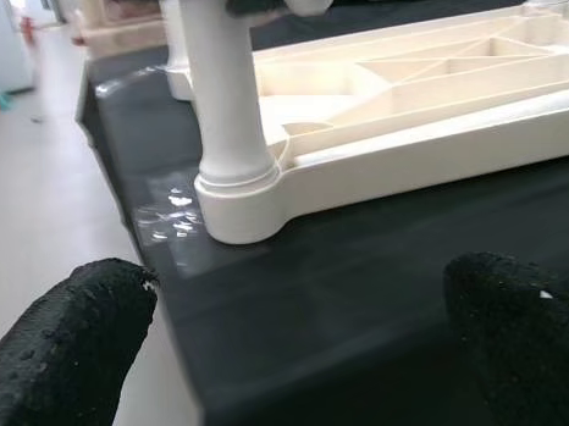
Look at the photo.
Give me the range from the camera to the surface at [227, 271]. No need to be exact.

29 cm

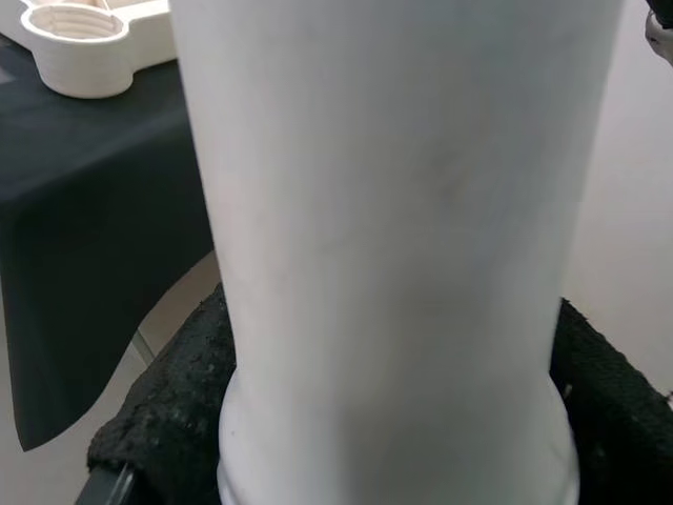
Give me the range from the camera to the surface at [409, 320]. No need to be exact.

6 cm

